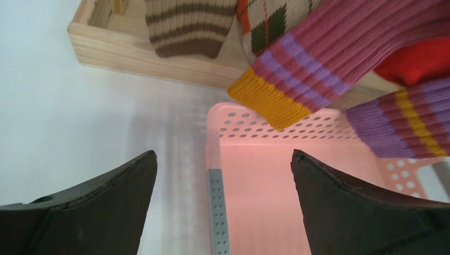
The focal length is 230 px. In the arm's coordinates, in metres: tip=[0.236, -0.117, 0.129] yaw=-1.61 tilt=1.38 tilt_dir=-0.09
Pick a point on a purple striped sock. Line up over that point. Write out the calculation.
Purple striped sock: at (403, 125)
Spot straight below the gripper: (207, 176)
Error right in the picture ≈ 0.174 m
Error up in the picture ≈ 0.048 m
Picture right, in the arm's axes = (cos(yaw), sin(yaw)) = (cos(-1.61), sin(-1.61)) = (-0.039, -0.999)
Picture up, in the arm's axes = (-sin(yaw), cos(yaw)) = (0.999, -0.039)
Move = error right × picture right + error up × picture up = 0.174 × (-0.039, -0.999) + 0.048 × (0.999, -0.039) = (0.041, -0.176) m
New position = tip + move = (0.236, -0.117) + (0.041, -0.176) = (0.277, -0.293) m
Distance to move = √(0.041² + (-0.176)²) = 0.181 m
Lined up before moving (within 0.02 m)? 0.181 ≥ 0.02, so no
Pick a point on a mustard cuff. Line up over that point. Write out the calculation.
Mustard cuff: at (270, 102)
Spot straight below the gripper: (207, 176)
Error right in the picture ≈ 0.050 m
Error up in the picture ≈ 0.065 m
Picture right, in the arm's axes = (cos(yaw), sin(yaw)) = (cos(-1.61), sin(-1.61)) = (-0.039, -0.999)
Picture up, in the arm's axes = (-sin(yaw), cos(yaw)) = (0.999, -0.039)
Move = error right × picture right + error up × picture up = 0.050 × (-0.039, -0.999) + 0.065 × (0.999, -0.039) = (0.063, -0.052) m
New position = tip + move = (0.236, -0.117) + (0.063, -0.052) = (0.299, -0.169) m
Distance to move = √(0.063² + (-0.052)²) = 0.082 m
Lined up before moving (within 0.02 m)? 0.082 ≥ 0.02, so no
